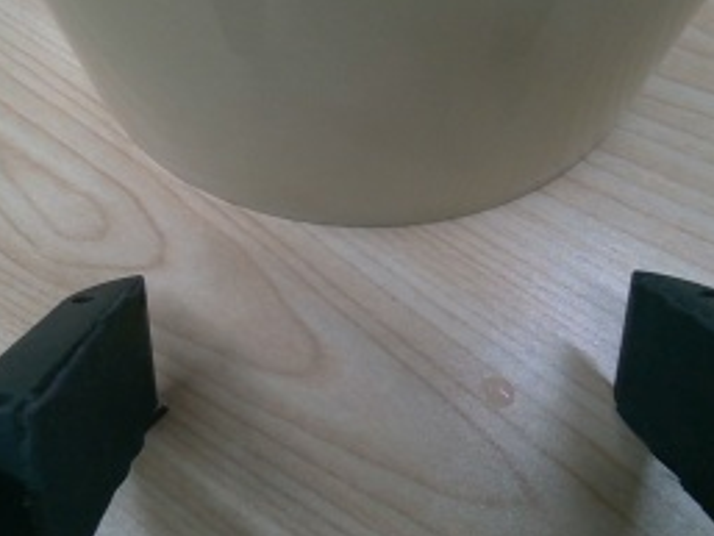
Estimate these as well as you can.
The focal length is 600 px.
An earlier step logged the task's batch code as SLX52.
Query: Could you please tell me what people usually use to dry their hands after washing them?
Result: A towel
Query: Estimate, in the real 3D scene, the distance from the point at column 18, row 220 to the point at column 243, row 162.
Result: 50 millimetres
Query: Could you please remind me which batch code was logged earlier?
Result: SLX52
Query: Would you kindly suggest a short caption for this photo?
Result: Gripper facing a rounded object
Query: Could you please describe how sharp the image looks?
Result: The image looks rather soft and slightly grainy.
Query: distance the point at column 148, row 273 and the canister at column 373, row 56
Result: 60 millimetres
Query: Estimate how far from the lens the point at column 418, row 420 is.
Result: 99 millimetres
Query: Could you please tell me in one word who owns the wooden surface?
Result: Unknown
